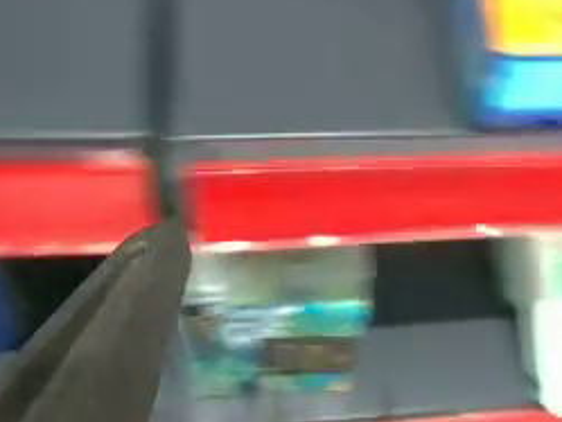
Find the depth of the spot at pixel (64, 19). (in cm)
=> 34
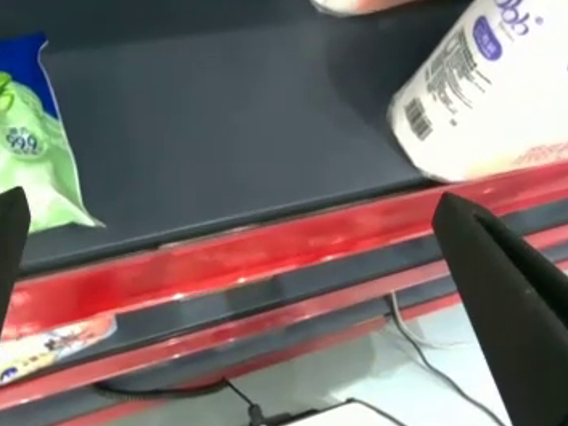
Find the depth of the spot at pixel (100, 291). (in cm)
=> 30
